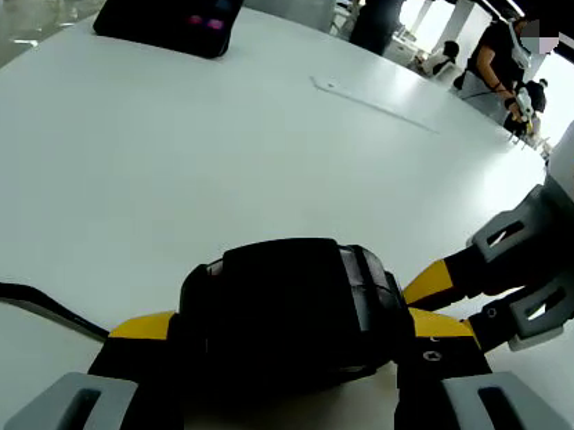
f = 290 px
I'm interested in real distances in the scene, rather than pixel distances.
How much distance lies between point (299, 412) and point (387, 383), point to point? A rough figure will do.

About 6 centimeters apart.

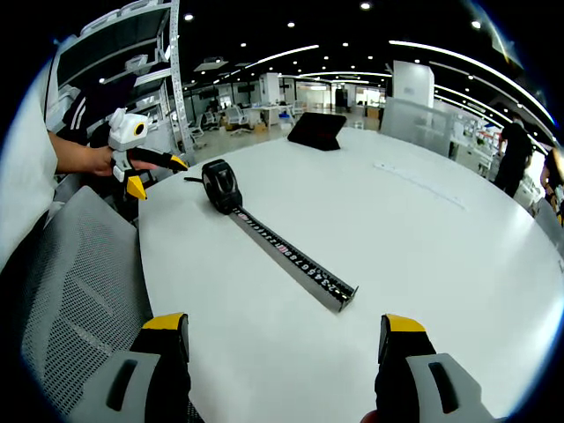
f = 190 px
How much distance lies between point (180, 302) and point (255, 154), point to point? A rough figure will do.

About 49 centimeters apart.

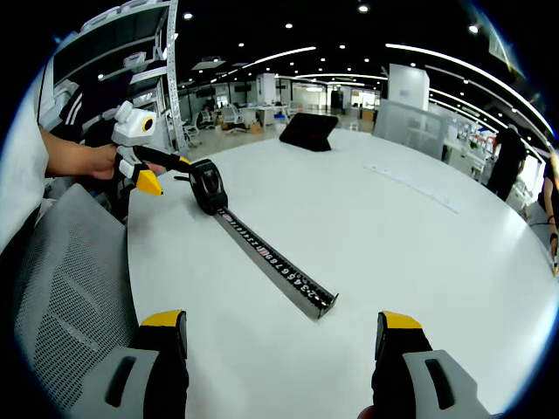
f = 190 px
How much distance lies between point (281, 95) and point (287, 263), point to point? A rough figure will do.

About 614 centimeters apart.

